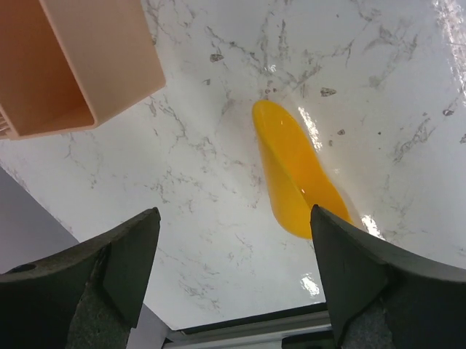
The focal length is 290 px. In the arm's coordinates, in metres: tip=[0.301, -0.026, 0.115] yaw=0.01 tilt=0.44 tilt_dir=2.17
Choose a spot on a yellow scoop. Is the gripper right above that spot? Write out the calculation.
Yellow scoop: pixel (290, 179)
Where the gripper would land: (266, 138)
Offset right in the picture ≈ 0.025 m
Offset up in the picture ≈ 0.000 m
Picture right, in the arm's axes = (cos(yaw), sin(yaw)) = (cos(0.01), sin(0.01)) = (1.000, 0.010)
Picture up, in the arm's axes = (-sin(yaw), cos(yaw)) = (-0.010, 1.000)
Move = offset right * picture right + offset up * picture up = 0.025 * (1.000, 0.010) + 0.000 * (-0.010, 1.000) = (0.025, 0.000) m
New position = tip + move = (0.301, -0.026) + (0.025, 0.000) = (0.326, -0.026) m
Distance to move = sqrt(0.025^2 + 0.000^2) = 0.025 m
Lined up (within 0.02 m)? 0.025 >= 0.02, so no
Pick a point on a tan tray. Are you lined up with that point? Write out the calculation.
Tan tray: pixel (80, 61)
Where the gripper would land: (266, 138)
Offset right in the picture ≈ -0.085 m
Offset up in the picture ≈ 0.070 m
Picture right, in the arm's axes = (cos(yaw), sin(yaw)) = (cos(0.01), sin(0.01)) = (1.000, 0.010)
Picture up, in the arm's axes = (-sin(yaw), cos(yaw)) = (-0.010, 1.000)
Move = offset right * picture right + offset up * picture up = -0.085 * (1.000, 0.010) + 0.070 * (-0.010, 1.000) = (-0.086, 0.069) m
New position = tip + move = (0.301, -0.026) + (-0.086, 0.069) = (0.215, 0.043) m
Distance to move = sqrt((-0.086)^2 + 0.069^2) = 0.110 m
Lined up (within 0.02 m)? 0.110 >= 0.02, so no
